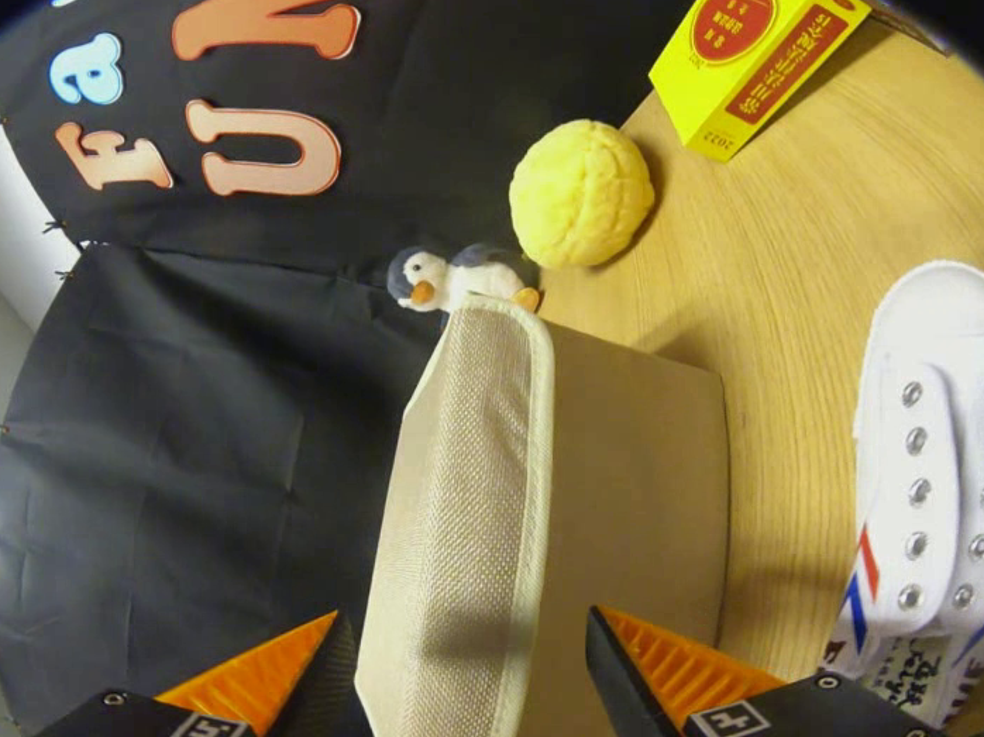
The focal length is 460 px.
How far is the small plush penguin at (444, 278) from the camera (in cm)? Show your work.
Physical size ~ 18.4 cm
Edges: (388, 278), (525, 278)
Apparent size = 525 - 388 = 137 px
Depth = focal length * physical size / apparent size = 460 * 18.4 / 137 = 61.8 cm
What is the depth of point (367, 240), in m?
0.909
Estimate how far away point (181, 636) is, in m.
0.827
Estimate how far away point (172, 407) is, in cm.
95.4
